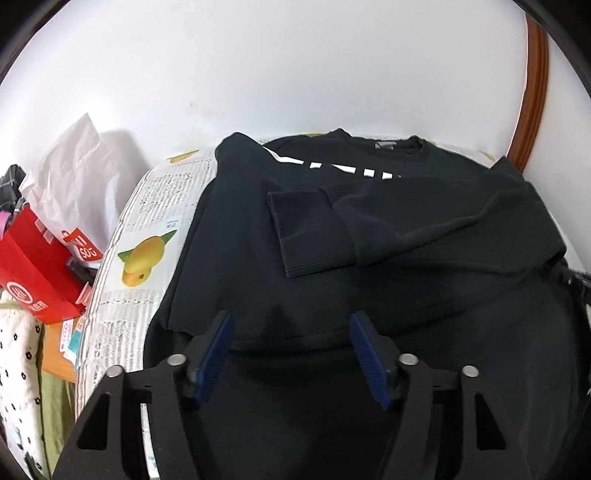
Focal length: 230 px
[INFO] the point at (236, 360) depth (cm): 14.5
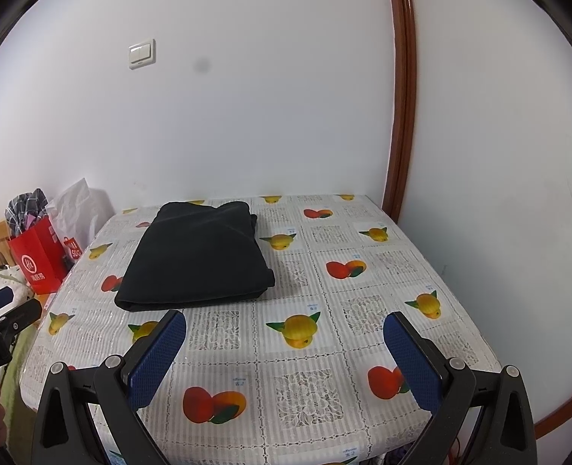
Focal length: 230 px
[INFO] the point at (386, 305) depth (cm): 37.3
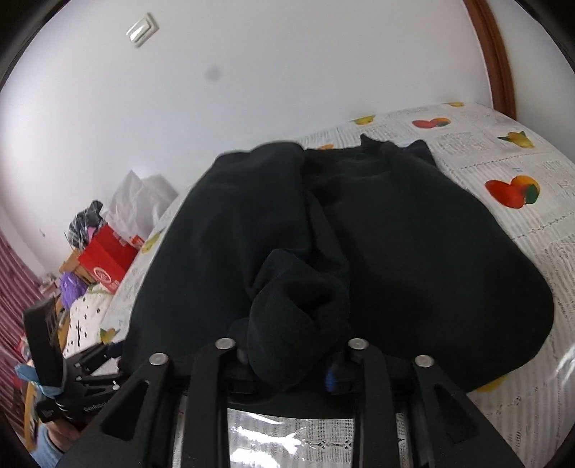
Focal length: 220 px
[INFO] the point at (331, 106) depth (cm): 44.0
